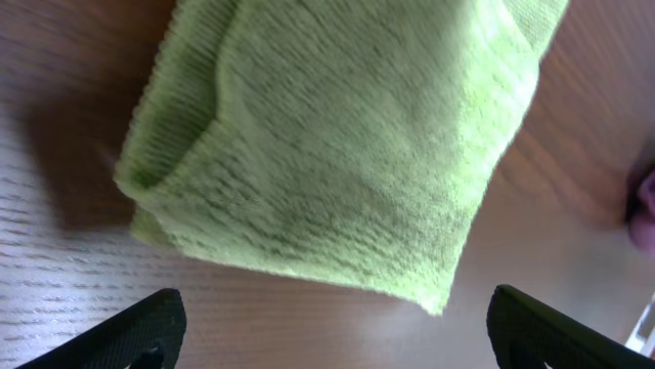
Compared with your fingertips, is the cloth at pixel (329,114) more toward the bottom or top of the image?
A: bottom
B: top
B
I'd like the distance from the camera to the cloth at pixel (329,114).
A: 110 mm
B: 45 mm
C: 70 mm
A
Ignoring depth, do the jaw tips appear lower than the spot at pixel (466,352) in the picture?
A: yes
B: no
B
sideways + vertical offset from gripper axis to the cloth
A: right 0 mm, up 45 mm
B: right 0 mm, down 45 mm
A
